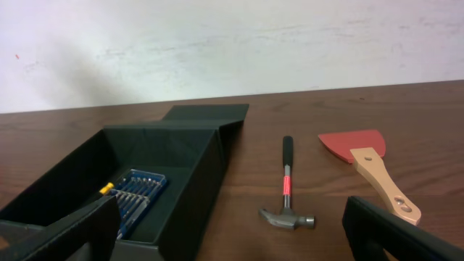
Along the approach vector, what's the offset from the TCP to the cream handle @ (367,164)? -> 20.1 centimetres.
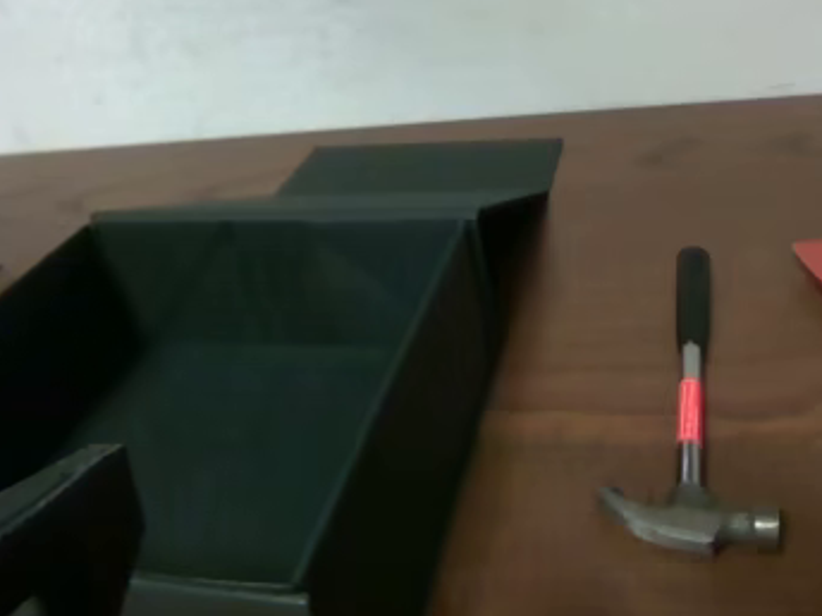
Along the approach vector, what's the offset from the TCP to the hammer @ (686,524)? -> 13.1 centimetres.
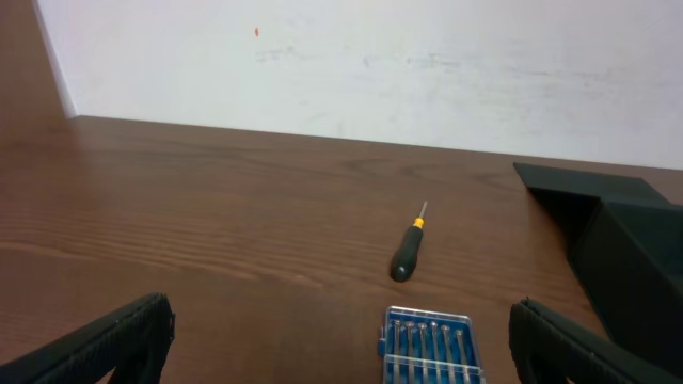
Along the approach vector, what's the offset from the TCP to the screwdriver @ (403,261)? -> 20.0 centimetres.
